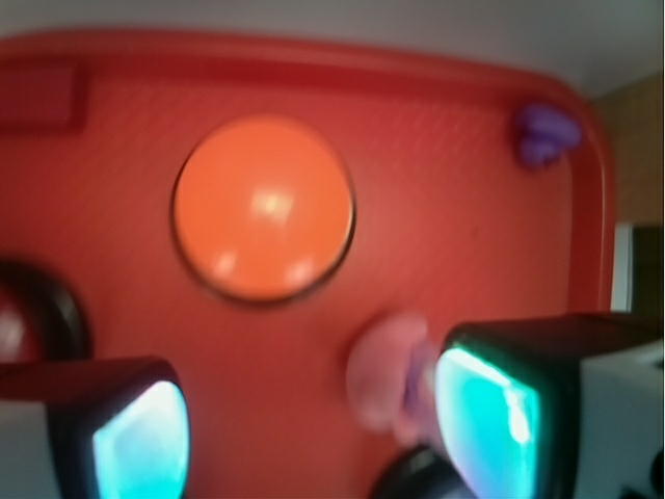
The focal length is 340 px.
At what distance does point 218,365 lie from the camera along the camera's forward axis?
16.9 cm

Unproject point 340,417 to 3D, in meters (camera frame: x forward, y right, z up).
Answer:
(0.178, 0.013, -0.085)

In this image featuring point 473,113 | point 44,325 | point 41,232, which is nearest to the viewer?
point 44,325

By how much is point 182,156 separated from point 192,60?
45 mm

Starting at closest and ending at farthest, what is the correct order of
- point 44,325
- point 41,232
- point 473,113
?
point 44,325 < point 41,232 < point 473,113

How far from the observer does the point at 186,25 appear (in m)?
0.152

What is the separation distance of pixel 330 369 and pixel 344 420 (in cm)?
2.9

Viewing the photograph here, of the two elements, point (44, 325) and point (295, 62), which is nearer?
point (44, 325)

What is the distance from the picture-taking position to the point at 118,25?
14.9 cm

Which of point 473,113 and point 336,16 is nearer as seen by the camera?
point 336,16

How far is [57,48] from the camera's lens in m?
0.146

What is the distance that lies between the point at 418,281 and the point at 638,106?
15.4cm

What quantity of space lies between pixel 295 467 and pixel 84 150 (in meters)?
0.193

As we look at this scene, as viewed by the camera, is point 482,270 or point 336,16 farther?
point 482,270

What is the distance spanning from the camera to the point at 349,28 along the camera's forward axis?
15.5 cm

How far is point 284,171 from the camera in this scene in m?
0.139

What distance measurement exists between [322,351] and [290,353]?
1.7 cm

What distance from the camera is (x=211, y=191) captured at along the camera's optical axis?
0.136 metres

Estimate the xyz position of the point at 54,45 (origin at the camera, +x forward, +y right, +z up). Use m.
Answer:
(0.146, -0.123, 0.098)

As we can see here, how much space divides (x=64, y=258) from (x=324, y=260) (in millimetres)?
126

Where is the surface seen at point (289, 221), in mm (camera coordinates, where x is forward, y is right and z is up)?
(139, -11, 13)

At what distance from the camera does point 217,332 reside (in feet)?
0.554

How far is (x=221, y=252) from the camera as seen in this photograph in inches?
5.36
